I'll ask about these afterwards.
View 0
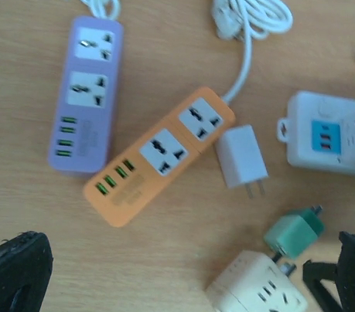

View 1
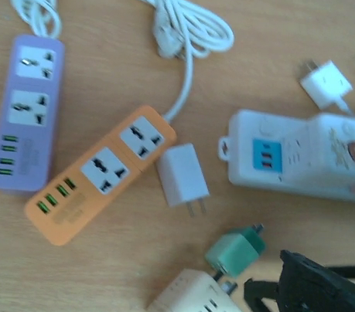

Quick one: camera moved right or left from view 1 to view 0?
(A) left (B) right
A
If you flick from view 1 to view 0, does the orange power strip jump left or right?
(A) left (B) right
B
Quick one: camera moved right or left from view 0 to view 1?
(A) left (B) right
B
